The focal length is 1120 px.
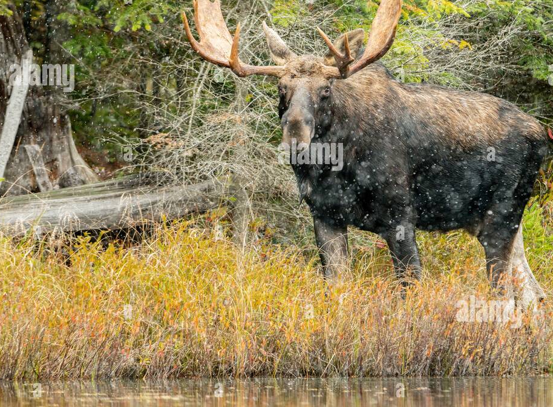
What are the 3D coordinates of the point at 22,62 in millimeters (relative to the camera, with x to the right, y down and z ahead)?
(-3051, -1688, 13507)

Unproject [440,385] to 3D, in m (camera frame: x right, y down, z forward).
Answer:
(1.13, 1.25, 7.72)

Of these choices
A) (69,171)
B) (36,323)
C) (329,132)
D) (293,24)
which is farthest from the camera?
(69,171)

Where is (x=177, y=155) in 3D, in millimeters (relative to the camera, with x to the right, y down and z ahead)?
(-988, -475, 11224)

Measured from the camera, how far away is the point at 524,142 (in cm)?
1050

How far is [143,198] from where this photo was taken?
37.3 feet

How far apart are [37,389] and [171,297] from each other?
1533mm

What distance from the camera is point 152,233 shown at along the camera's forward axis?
10.1 metres

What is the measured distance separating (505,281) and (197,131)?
354cm

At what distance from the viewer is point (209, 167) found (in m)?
11.3

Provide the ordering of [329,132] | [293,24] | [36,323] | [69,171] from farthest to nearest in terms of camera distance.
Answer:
[69,171] → [293,24] → [329,132] → [36,323]

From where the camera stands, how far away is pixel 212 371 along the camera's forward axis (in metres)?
8.08

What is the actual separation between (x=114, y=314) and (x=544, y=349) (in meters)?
3.25

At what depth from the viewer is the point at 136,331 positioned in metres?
8.05

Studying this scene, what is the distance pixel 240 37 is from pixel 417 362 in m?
4.60

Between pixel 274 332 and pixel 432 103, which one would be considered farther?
pixel 432 103

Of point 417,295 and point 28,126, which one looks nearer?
point 417,295

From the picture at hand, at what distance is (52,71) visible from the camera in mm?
13420

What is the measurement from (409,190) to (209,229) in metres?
2.05

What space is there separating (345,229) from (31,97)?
5.52 meters

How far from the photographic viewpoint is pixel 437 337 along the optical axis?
820cm

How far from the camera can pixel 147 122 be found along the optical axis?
13.5 meters

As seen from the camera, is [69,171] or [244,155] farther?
[69,171]
